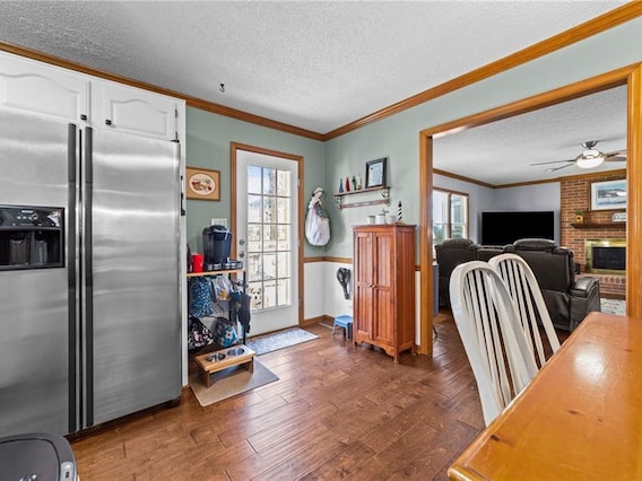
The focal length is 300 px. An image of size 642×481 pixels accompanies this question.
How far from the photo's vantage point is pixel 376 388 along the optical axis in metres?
2.27

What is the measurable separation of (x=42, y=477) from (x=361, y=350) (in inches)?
103

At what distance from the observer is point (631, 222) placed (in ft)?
6.06

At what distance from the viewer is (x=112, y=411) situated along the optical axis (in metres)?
1.73

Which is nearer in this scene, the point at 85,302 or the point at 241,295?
the point at 85,302

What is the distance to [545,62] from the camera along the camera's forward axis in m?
2.14

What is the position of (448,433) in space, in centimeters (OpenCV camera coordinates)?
(74, 114, 178)

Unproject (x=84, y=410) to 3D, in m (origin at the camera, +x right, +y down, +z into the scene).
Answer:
(-1.37, 0.98, 1.64)

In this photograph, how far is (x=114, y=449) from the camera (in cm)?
159

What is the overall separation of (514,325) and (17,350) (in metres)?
2.36

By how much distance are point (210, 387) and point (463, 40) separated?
3.09m

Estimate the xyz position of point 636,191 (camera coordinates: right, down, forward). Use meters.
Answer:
(1.85, -0.29, 1.83)

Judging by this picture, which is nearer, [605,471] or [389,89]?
[605,471]

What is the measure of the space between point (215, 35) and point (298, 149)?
184 centimetres

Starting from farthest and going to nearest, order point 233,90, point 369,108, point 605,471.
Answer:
point 369,108
point 233,90
point 605,471

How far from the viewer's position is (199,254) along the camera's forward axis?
2650 millimetres

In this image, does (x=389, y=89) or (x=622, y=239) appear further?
(x=622, y=239)

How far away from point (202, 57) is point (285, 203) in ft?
5.86

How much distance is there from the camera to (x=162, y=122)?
2098mm

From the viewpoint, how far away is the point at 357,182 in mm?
3509

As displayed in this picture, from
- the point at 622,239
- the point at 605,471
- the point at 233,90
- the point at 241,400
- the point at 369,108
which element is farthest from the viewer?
the point at 622,239

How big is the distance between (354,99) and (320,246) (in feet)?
5.85

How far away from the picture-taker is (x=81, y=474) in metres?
1.41
